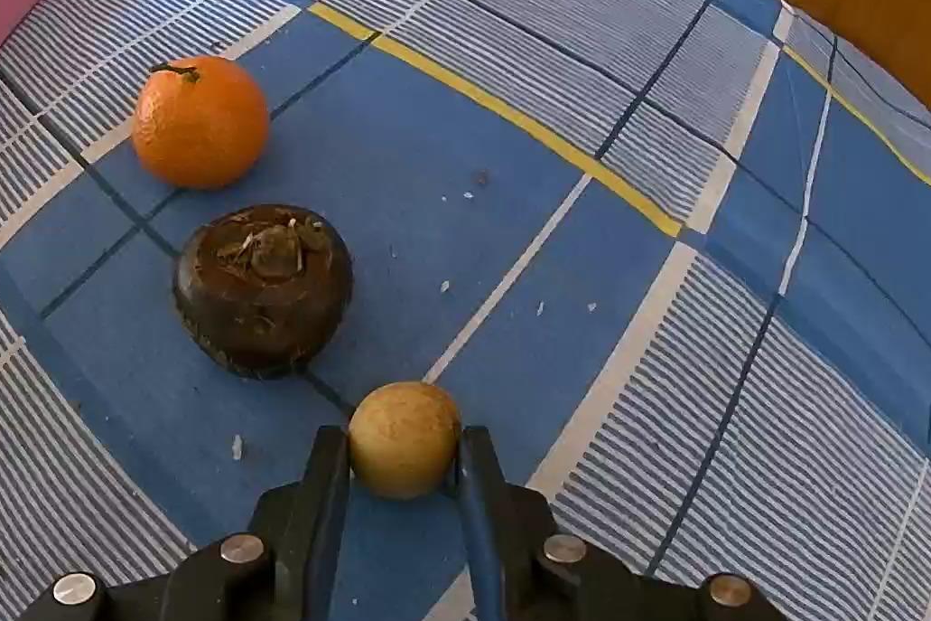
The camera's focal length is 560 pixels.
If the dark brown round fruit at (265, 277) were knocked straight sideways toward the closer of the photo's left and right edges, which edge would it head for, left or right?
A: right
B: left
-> B
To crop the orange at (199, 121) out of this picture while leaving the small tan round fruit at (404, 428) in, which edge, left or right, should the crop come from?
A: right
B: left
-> B
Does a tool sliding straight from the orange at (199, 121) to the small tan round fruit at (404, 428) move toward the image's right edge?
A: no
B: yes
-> B
